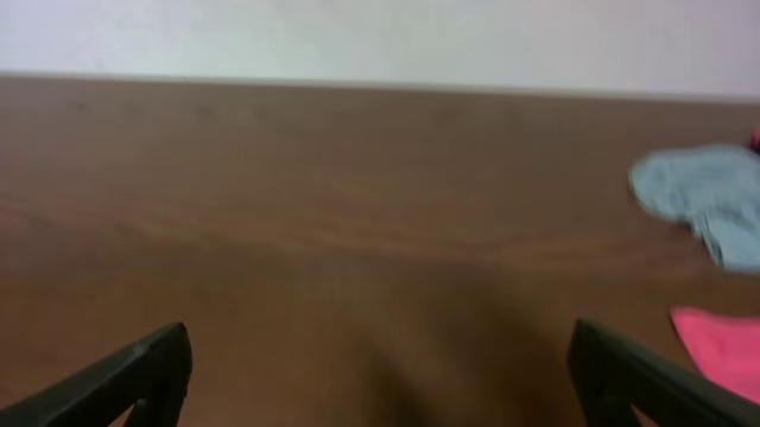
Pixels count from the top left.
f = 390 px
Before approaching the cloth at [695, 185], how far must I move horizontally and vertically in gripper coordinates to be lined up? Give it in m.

0.301 meters to the right, 0.057 meters down

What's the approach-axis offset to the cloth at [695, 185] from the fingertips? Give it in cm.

around 27.1 centimeters

